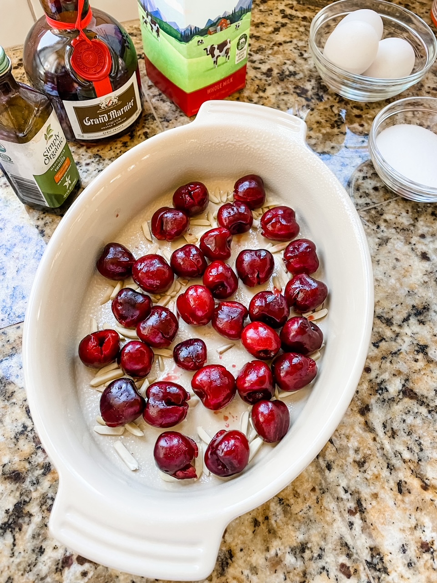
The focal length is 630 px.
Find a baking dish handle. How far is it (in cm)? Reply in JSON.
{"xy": [250, 116], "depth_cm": 43.5}
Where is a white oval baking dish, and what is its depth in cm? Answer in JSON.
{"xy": [51, 342], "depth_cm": 37.6}
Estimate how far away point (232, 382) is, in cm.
38.3
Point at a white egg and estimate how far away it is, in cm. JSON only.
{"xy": [352, 46], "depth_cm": 47.7}
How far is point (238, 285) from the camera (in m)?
0.435
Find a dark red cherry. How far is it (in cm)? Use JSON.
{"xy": [120, 403], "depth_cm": 37.1}
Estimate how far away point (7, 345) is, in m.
0.407
